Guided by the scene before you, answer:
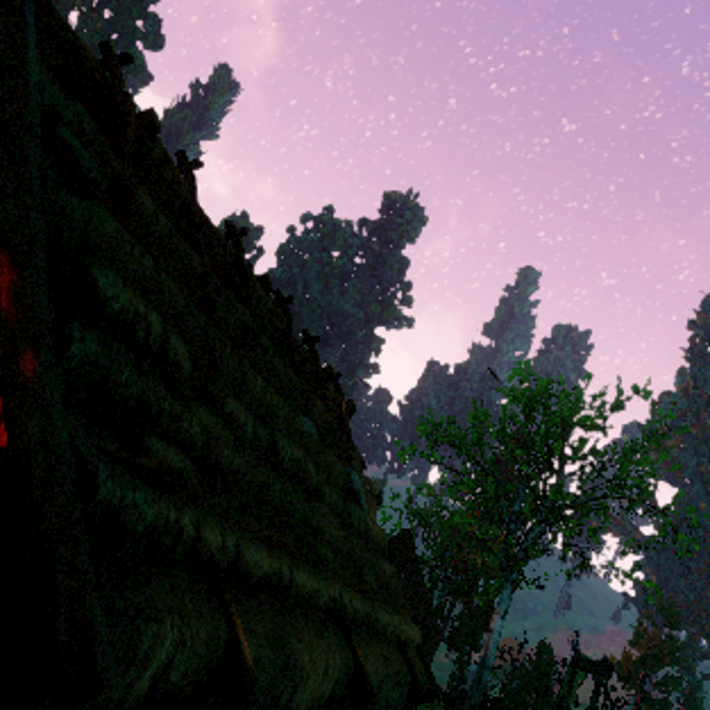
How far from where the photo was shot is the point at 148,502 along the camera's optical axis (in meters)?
5.50

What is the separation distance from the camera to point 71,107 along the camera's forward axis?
7.05 meters

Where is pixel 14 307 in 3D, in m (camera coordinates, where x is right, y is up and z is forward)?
(-2.26, 0.38, 5.45)

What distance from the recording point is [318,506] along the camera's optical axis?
11.0 meters

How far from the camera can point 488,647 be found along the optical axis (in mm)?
32751

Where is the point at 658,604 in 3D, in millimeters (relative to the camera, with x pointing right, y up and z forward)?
(24950, -19781, 58267)

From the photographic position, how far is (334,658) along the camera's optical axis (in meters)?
9.19

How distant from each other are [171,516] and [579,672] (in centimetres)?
2420

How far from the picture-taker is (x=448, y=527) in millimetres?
55317

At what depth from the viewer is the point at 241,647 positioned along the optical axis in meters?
6.23

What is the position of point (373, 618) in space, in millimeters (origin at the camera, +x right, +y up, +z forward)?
(430, -3838, 11586)

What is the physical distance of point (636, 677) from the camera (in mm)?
55641

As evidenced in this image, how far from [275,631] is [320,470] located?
16.2ft

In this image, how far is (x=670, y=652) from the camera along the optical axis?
57.3 m
